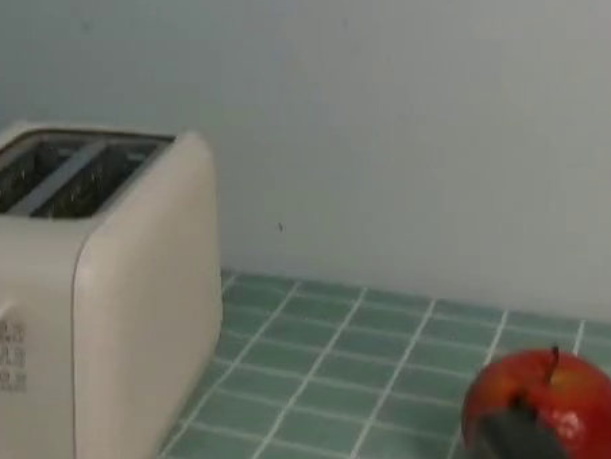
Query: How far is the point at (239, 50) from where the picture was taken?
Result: approx. 813 millimeters
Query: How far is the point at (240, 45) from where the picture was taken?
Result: approx. 811 millimeters
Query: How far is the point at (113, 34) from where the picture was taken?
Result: approx. 831 millimeters
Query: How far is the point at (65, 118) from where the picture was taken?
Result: approx. 870 millimeters
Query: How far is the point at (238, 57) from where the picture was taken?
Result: approx. 815 millimeters
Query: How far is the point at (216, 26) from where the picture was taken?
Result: approx. 809 millimeters
